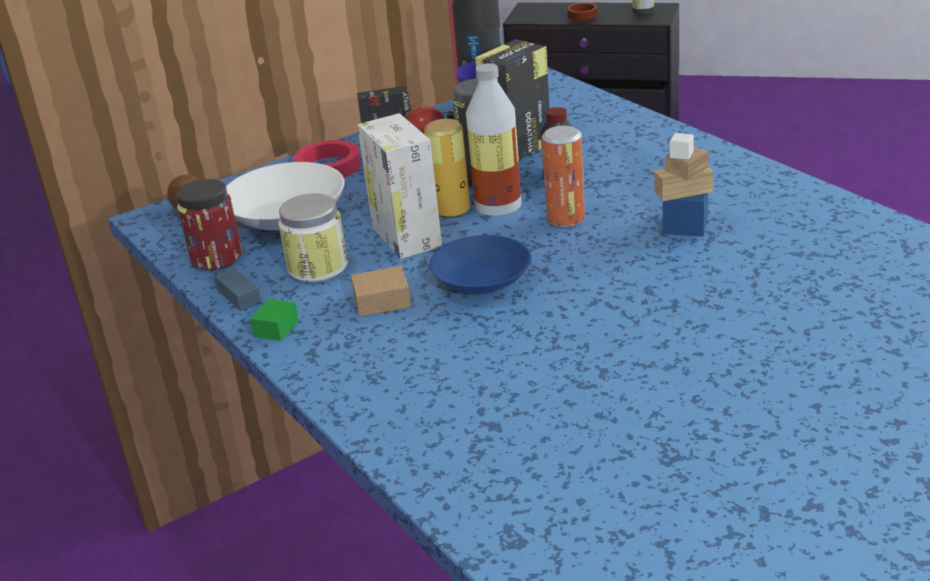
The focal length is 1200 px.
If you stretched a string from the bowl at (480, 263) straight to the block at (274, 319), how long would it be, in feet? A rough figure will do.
Just about 1 ft.

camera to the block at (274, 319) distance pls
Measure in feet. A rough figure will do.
5 ft or so.

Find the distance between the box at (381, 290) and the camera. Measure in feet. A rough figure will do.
Roughly 5 ft.

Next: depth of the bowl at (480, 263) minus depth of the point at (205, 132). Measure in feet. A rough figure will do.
Roughly -2 ft.

